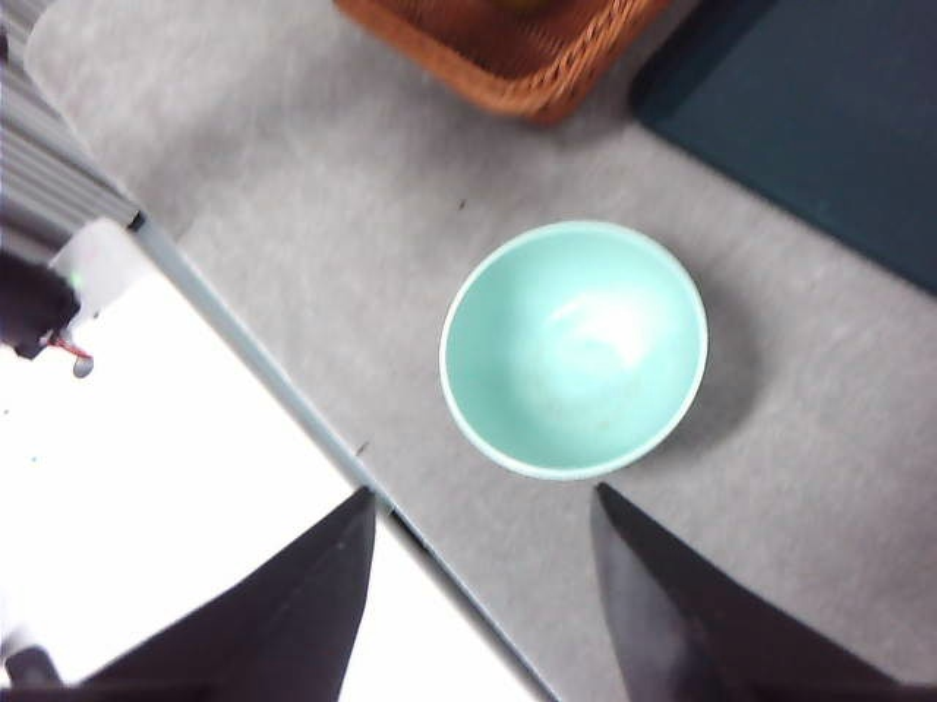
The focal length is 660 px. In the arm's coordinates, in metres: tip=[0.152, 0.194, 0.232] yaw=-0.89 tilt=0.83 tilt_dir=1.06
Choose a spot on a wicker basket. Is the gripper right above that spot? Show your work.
Wicker basket: pixel (521, 65)
Spot straight below the gripper: (644, 574)
Error right in the picture ≈ -0.048 m
Error up in the picture ≈ 0.300 m
Picture right, in the arm's axes = (cos(yaw), sin(yaw)) = (cos(-0.89), sin(-0.89)) = (0.629, -0.777)
Picture up, in the arm's axes = (-sin(yaw), cos(yaw)) = (0.777, 0.629)
Move = error right × picture right + error up × picture up = -0.048 × (0.629, -0.777) + 0.300 × (0.777, 0.629) = (0.203, 0.226) m
New position = tip + move = (0.152, 0.194) + (0.203, 0.226) = (0.355, 0.420) m
Distance to move = √(0.203² + 0.226²) = 0.304 m
Lined up (within 0.02 m)? 0.304 ≥ 0.02, so no
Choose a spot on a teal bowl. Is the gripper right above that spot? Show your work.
Teal bowl: pixel (574, 344)
Spot straight below the gripper: (644, 574)
Error right in the picture ≈ -0.026 m
Error up in the picture ≈ 0.116 m
Picture right, in the arm's axes = (cos(yaw), sin(yaw)) = (cos(-0.89), sin(-0.89)) = (0.629, -0.777)
Picture up, in the arm's axes = (-sin(yaw), cos(yaw)) = (0.777, 0.629)
Move = error right × picture right + error up × picture up = -0.026 × (0.629, -0.777) + 0.116 × (0.777, 0.629) = (0.074, 0.093) m
New position = tip + move = (0.152, 0.194) + (0.074, 0.093) = (0.226, 0.287) m
Distance to move = √(0.074² + 0.093²) = 0.119 m
Lined up (within 0.02 m)? 0.119 ≥ 0.02, so no
